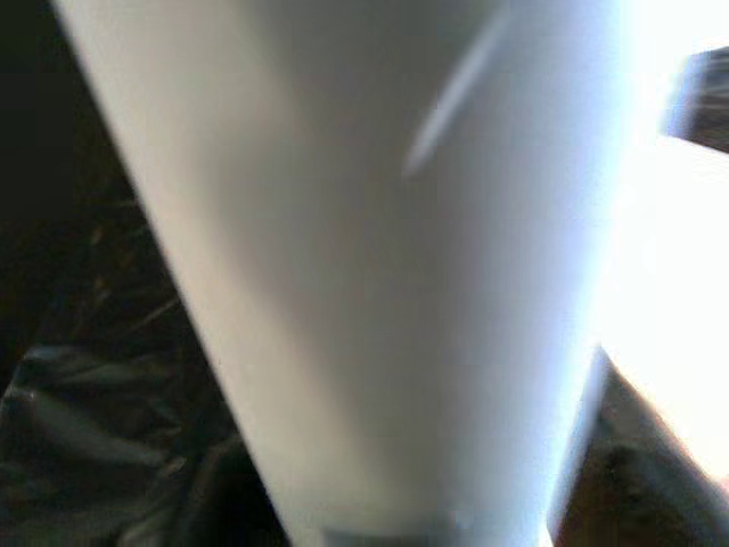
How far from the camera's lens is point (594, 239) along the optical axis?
7.5 centimetres

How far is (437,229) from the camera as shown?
66mm

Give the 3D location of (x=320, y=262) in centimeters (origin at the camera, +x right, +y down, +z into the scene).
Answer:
(-0.8, -0.1, 7.0)

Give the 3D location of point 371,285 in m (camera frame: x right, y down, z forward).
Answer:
(0.000, 0.002, 0.070)

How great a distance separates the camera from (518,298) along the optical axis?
2.90 inches

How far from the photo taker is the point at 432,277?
0.227 ft

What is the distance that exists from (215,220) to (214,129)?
0.015 m

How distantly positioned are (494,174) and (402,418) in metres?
0.045

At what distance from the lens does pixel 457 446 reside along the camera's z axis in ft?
0.283

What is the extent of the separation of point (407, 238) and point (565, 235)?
2.5cm

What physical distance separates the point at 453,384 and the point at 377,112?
4.6cm

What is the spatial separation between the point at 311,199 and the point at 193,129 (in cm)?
1.9

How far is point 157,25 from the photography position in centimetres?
4.0

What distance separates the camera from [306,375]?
81 mm

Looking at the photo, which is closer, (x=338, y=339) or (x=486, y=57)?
(x=486, y=57)

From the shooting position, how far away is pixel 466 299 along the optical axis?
7.2 centimetres

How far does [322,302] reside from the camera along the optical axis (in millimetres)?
73

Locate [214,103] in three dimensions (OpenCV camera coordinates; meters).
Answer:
(-0.020, -0.022, 0.061)
